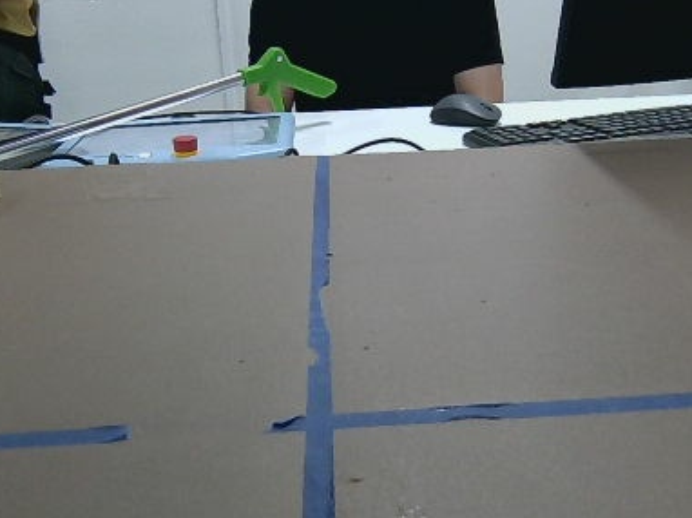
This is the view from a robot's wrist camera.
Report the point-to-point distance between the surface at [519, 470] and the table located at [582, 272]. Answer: 18.4 centimeters.
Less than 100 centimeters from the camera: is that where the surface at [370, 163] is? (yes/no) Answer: Yes.
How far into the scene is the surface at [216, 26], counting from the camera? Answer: 250.4 centimeters.
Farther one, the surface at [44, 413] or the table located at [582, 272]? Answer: The table located at [582, 272].
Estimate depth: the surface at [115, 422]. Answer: 32.4 centimeters.
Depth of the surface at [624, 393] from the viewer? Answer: 32.7 centimeters.
